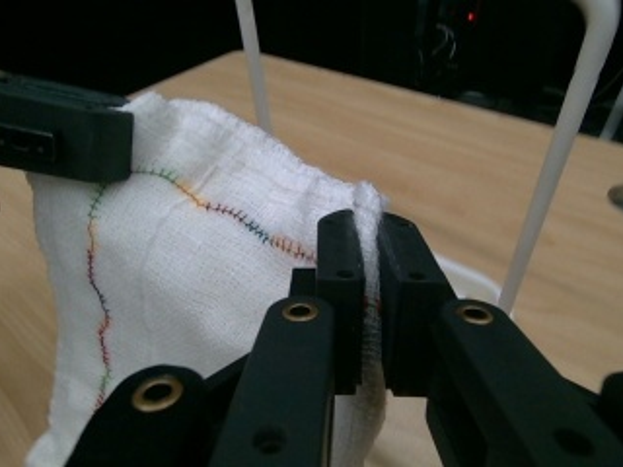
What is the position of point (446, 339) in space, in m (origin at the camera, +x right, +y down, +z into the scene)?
(0.021, 0.017, 0.066)

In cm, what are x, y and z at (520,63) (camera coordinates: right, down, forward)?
(77.9, -63.5, 153.5)

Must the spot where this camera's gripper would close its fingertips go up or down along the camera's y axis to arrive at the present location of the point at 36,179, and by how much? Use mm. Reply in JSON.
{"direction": "up", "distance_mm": 24}

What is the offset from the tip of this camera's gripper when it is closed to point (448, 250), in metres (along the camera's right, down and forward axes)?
(0.087, 0.006, 0.193)

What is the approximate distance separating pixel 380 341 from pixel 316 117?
0.41 m

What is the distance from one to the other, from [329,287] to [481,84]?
2.13 m

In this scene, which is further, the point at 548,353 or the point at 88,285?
the point at 548,353

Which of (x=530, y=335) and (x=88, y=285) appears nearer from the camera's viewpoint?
(x=88, y=285)

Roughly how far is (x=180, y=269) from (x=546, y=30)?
1.62m

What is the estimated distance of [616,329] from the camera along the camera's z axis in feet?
0.80

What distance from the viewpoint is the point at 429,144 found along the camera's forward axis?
0.41m

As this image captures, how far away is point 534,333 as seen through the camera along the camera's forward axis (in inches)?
9.71

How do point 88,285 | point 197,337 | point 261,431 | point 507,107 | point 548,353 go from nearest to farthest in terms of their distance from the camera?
point 261,431, point 197,337, point 88,285, point 548,353, point 507,107

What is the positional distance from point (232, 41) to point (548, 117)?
1298 mm

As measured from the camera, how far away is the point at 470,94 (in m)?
1.93

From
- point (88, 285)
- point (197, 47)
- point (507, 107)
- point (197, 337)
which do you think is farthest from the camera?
point (507, 107)

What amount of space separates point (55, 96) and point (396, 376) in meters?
0.13

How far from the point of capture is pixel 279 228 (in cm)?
11.2

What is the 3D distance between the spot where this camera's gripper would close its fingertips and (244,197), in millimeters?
45

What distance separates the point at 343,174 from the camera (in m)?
0.39

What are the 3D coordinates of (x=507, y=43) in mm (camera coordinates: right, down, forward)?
(773, -751, 1631)

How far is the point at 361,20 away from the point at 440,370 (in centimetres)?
163.4

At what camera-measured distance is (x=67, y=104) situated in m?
0.13

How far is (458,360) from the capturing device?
62 mm

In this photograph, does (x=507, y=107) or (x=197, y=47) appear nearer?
(x=197, y=47)

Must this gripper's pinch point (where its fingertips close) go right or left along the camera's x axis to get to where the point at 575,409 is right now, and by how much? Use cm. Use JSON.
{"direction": "right", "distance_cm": 1.8}

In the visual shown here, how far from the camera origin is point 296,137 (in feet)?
1.45
